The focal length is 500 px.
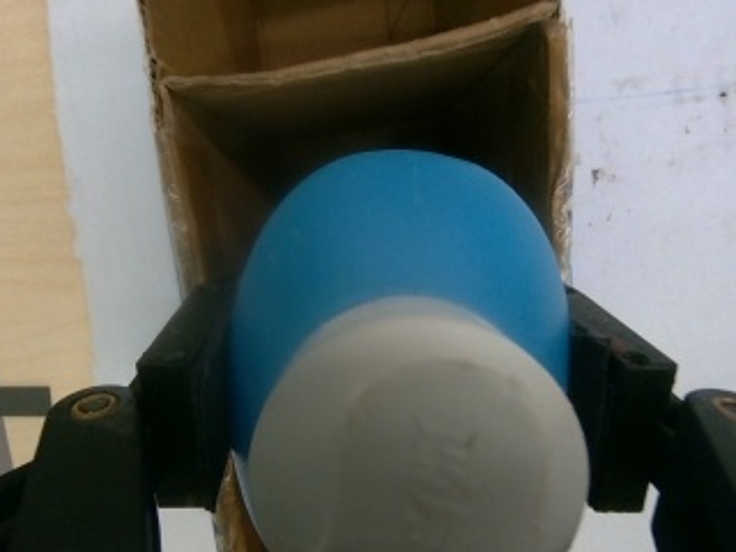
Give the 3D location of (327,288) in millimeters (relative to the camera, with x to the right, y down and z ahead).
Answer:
(-6, 2, 73)

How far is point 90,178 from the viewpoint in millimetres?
290

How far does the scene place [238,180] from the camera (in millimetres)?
179

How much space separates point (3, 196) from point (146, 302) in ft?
0.385

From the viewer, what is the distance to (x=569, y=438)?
60mm

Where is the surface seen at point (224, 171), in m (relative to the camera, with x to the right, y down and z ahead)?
(-0.048, -0.035, 0.162)

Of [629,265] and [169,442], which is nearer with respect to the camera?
[169,442]

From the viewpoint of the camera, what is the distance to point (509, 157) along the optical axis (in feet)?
0.518

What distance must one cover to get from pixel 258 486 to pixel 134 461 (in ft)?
0.049

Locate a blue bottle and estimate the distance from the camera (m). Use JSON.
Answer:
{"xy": [396, 265], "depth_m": 0.073}

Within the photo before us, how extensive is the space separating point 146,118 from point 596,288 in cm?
27.9

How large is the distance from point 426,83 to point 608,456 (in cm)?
12.4

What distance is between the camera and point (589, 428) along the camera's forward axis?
8.1cm

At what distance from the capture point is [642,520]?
317mm

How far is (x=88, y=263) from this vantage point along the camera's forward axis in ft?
0.989

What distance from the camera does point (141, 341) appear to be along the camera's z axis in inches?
12.08

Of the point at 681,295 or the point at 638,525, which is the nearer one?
the point at 681,295

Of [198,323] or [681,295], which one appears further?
[681,295]
